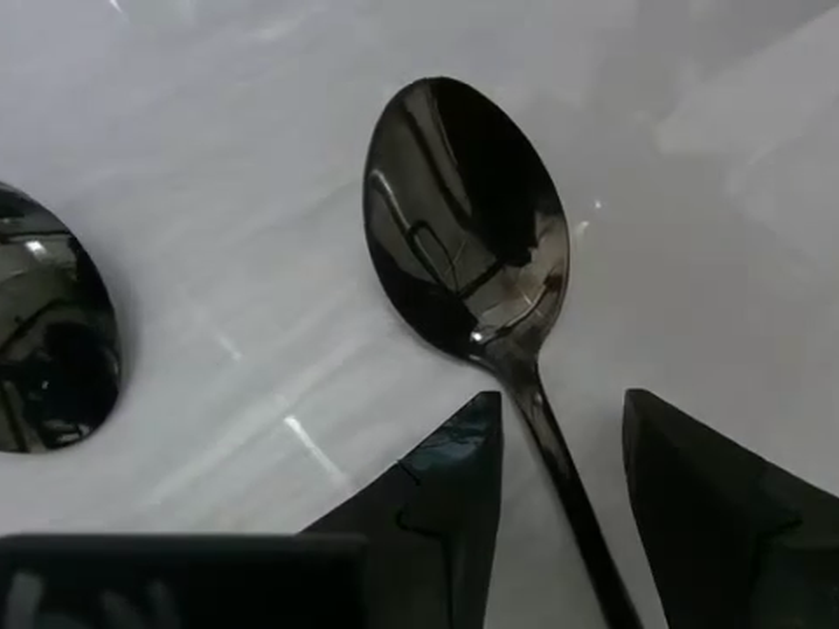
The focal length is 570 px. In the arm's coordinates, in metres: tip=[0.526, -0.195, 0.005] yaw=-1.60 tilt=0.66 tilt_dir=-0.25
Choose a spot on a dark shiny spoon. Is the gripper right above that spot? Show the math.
Dark shiny spoon: at (28, 346)
Going straight down, the gripper lands at: (553, 417)
Offset right in the picture: about -0.092 m
Offset up in the picture: about 0.010 m
Picture right, in the arm's axes = (cos(yaw), sin(yaw)) = (cos(-1.60), sin(-1.60)) = (-0.029, -1.000)
Picture up, in the arm's axes = (-sin(yaw), cos(yaw)) = (1.000, -0.029)
Move = offset right * picture right + offset up * picture up = -0.092 * (-0.029, -1.000) + 0.010 * (1.000, -0.029) = (0.013, 0.092) m
New position = tip + move = (0.526, -0.195) + (0.013, 0.092) = (0.539, -0.103) m
Distance to move = sqrt(0.013^2 + 0.092^2) = 0.093 m
Lined up (within 0.02 m)? 0.093 >= 0.02, so no
